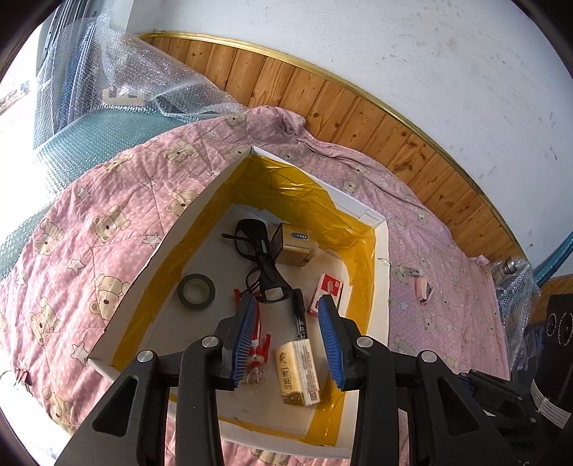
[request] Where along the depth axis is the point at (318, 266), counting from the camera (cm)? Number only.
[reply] 36.1
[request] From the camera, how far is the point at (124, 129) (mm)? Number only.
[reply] 396
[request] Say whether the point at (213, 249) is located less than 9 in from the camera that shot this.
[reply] No
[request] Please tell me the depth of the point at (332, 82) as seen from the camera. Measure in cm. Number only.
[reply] 46.3
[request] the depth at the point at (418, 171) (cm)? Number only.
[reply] 56.0
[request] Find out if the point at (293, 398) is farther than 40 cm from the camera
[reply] No
